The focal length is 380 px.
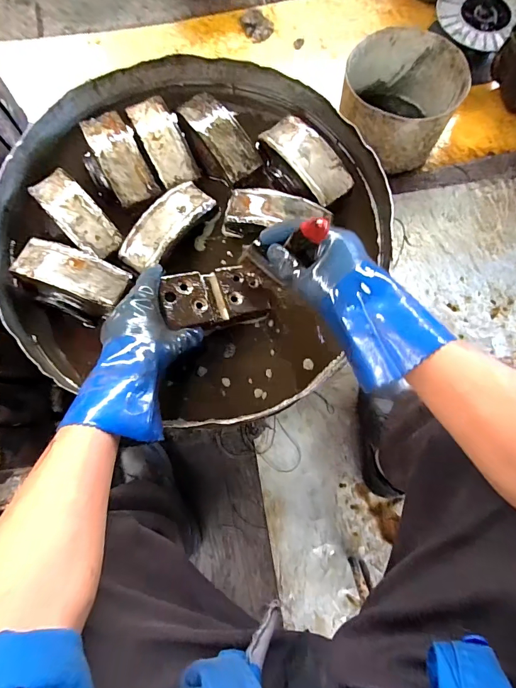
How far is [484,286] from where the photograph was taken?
912mm

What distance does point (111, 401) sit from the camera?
0.379m

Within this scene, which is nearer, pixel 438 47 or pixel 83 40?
pixel 438 47

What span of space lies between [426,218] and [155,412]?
0.843 meters

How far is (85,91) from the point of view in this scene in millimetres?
593

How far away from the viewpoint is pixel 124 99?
0.624 meters

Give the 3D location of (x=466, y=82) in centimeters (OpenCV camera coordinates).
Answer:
(47.5, -59.5, 85.9)

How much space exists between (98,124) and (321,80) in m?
0.758

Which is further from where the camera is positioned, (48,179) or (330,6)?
(330,6)

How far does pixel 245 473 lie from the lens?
32.07 inches

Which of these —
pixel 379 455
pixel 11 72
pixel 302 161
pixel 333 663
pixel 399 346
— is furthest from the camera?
pixel 11 72

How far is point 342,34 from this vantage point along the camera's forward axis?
109.9 cm

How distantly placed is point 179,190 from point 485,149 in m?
0.893

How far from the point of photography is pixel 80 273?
0.515 metres

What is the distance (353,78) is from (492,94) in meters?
0.435

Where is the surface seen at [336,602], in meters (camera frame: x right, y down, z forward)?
(0.159, 0.524, 0.765)

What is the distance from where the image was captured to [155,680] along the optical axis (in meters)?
0.351

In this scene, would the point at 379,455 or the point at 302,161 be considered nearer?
the point at 302,161

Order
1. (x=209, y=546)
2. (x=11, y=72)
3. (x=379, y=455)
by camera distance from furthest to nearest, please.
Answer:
1. (x=11, y=72)
2. (x=209, y=546)
3. (x=379, y=455)

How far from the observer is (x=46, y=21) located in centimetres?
112.6

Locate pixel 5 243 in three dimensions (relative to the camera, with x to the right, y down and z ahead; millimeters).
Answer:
(-374, -148, 558)

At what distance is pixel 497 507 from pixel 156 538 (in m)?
0.350

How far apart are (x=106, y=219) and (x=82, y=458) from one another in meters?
0.350
